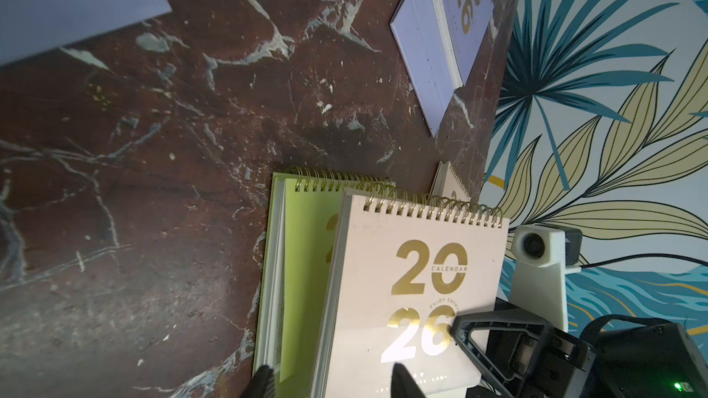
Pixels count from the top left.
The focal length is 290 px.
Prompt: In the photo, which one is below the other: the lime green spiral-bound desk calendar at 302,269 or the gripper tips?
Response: the gripper tips

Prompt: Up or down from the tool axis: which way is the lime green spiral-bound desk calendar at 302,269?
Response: down

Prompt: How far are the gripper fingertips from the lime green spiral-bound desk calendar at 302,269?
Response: about 11.0 cm

